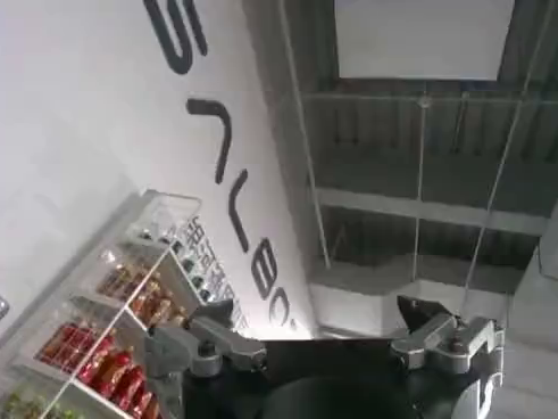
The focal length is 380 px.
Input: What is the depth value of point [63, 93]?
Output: Approx. 1.76 m.
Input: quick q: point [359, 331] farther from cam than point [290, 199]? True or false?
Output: True.
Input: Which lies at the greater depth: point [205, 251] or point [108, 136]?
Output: Point [205, 251].
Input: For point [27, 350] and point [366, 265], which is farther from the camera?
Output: Point [366, 265].
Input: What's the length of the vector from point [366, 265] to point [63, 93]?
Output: Approx. 4.88 m.
